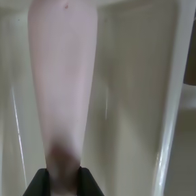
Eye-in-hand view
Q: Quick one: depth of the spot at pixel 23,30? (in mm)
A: The spot at pixel 23,30 appears at a camera distance of 112 millimetres.
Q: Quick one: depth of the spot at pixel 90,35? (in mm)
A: The spot at pixel 90,35 appears at a camera distance of 76 millimetres.
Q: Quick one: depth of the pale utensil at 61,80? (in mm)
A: The pale utensil at 61,80 appears at a camera distance of 78 millimetres.
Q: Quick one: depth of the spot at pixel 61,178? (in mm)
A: The spot at pixel 61,178 appears at a camera distance of 92 millimetres.
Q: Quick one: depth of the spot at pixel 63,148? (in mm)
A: The spot at pixel 63,148 appears at a camera distance of 87 millimetres.
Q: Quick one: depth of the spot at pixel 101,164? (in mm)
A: The spot at pixel 101,164 appears at a camera distance of 150 millimetres.
